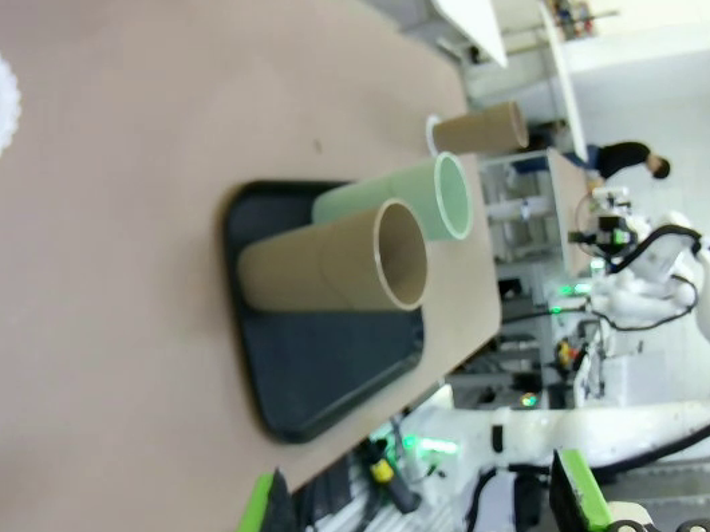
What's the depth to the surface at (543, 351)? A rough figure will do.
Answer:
I'd estimate 218 cm.
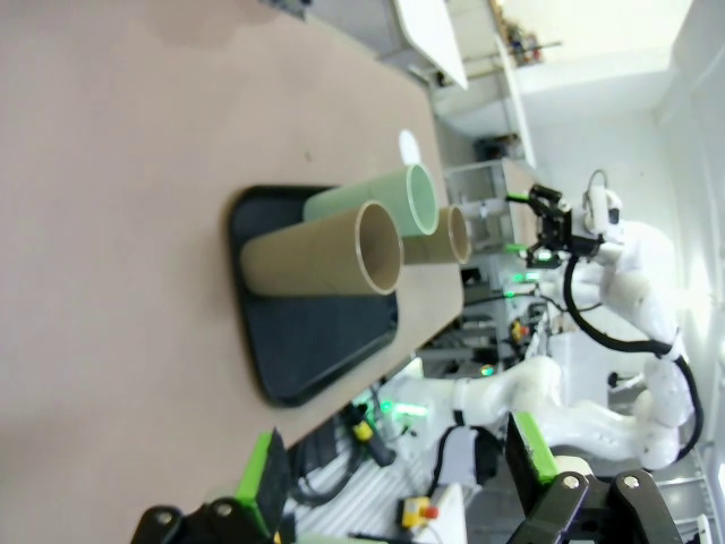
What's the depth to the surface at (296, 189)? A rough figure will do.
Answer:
I'd estimate 51 cm.
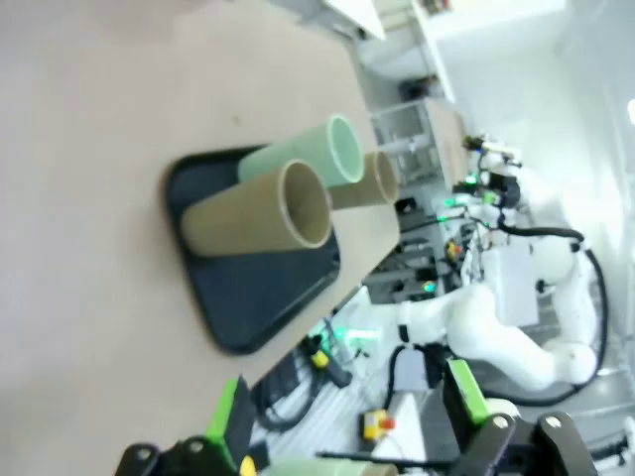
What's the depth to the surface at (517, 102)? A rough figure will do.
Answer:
I'd estimate 376 cm.
